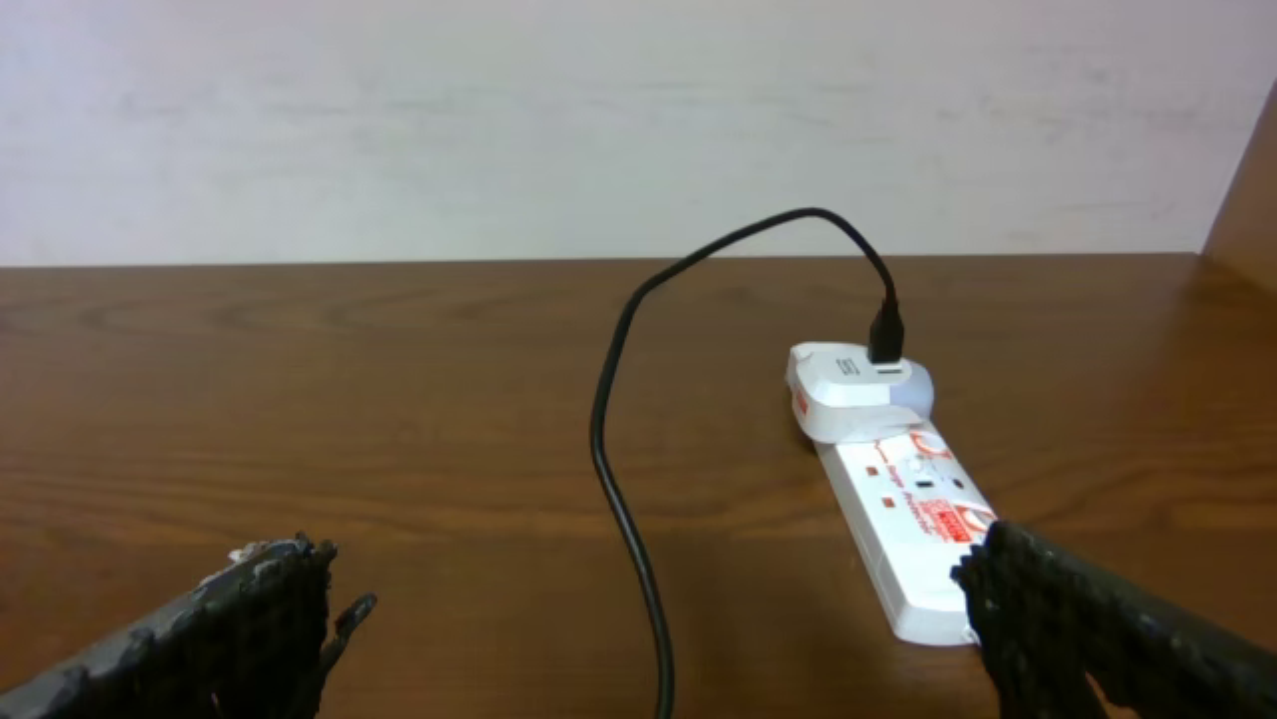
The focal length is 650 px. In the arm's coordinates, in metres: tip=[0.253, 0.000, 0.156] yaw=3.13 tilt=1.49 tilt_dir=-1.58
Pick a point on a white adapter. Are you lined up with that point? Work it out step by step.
White adapter: at (914, 508)
Spot straight below the gripper: below the picture
Error right in the picture ≈ 0.130 m
Error up in the picture ≈ 0.167 m
Picture right, in the arm's axes = (cos(yaw), sin(yaw)) = (cos(3.13), sin(3.13)) = (-1.000, 0.012)
Picture up, in the arm's axes = (-sin(yaw), cos(yaw)) = (-0.012, -1.000)
Move = error right × picture right + error up × picture up = 0.130 × (-1.000, 0.012) + 0.167 × (-0.012, -1.000) = (-0.132, -0.165) m
New position = tip + move = (0.253, 0.000) + (-0.132, -0.165) = (0.121, -0.165) m
Length of the move = √((-0.132)² + (-0.165)²) = 0.211 m
Lined up (within 0.02 m)? 0.211 ≥ 0.02, so no
